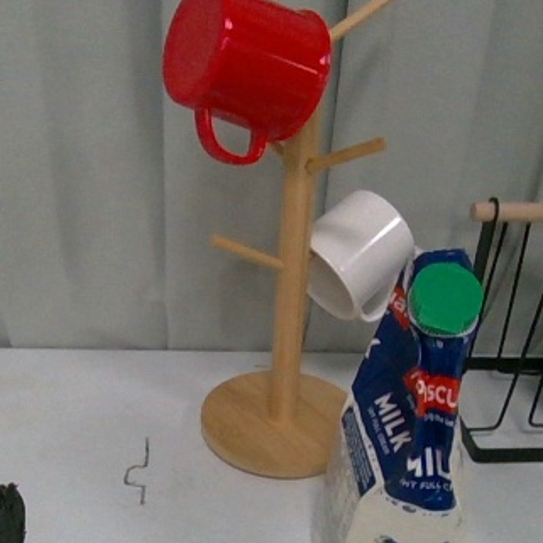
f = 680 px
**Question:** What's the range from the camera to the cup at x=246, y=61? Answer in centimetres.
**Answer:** 34.4 cm

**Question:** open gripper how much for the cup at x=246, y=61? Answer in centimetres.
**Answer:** 8.9 cm

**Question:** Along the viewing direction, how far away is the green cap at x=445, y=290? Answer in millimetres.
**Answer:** 290 mm

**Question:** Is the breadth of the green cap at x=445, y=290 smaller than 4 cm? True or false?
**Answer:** True

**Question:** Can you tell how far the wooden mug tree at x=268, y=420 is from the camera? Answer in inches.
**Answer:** 20.4 in

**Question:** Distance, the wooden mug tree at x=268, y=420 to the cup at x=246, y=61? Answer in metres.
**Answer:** 0.267 m

